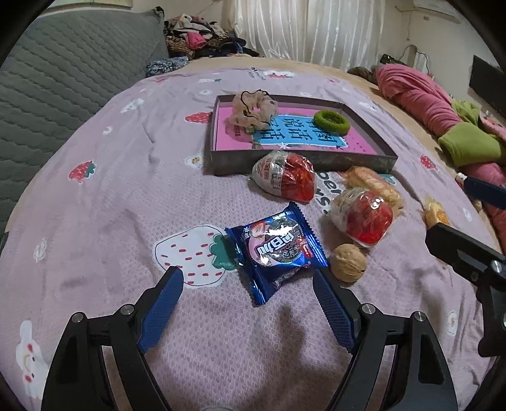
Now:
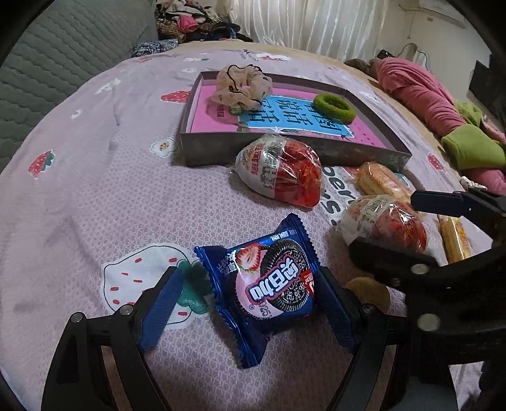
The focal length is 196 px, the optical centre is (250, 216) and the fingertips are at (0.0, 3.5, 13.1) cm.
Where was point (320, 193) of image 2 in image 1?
[315, 191]
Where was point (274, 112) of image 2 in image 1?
[281, 130]
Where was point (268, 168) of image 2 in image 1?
[275, 175]
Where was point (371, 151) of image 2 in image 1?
[360, 158]
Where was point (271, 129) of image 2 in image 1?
[278, 144]
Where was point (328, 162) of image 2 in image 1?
[323, 169]
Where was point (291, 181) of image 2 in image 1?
[291, 183]
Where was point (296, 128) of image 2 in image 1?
[298, 143]
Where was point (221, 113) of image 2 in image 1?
[238, 133]
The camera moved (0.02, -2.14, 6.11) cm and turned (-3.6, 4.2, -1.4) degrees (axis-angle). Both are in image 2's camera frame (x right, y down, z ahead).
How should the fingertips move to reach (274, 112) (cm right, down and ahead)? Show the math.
Same point in image 1: (281, 130)
Lens distortion: too large to triangulate
Depth by eye ≈ 25.2 cm
Right of the camera ≈ 3.6 cm
Down from the camera ≈ -15.1 cm
From the fingertips = (right, down, depth) − fingertips = (3.6, -15.1, 25.2) − (0.0, 3.5, 13.1) = (3.6, -18.6, 12.1) cm
Between the fingers? no
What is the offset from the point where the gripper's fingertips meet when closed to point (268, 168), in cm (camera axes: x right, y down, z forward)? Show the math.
Same point in image 1: (275, 175)
Lens distortion: small
Without the rotation = (275, 175) rotated by (3.6, -4.2, 1.4) degrees = (262, 163)
Shift in x = 262 − 268 = -6 px, too small to triangulate
Depth by eye ≈ 14.2 cm
Right of the camera = (x − centre x) × depth / focal length = (268 − 250) × 14.2 / 196 = 1.3 cm
Down from the camera = (y − centre y) × depth / focal length = (168 − 216) × 14.2 / 196 = -3.5 cm
From the fingertips = (right, down, depth) − fingertips = (1.3, -3.5, 14.2) − (0.0, 3.5, 13.1) = (1.3, -7.0, 1.1) cm
Between the fingers? no
